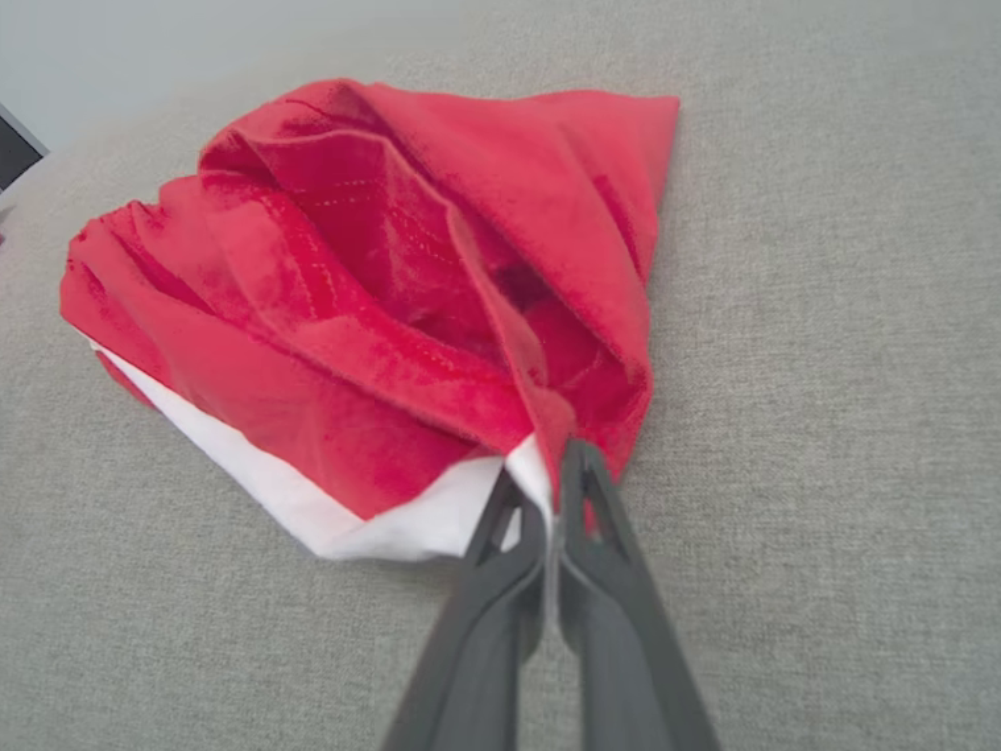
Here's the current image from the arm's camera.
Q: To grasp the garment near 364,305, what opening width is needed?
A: 0.117 metres
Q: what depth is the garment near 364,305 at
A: 0.162 metres
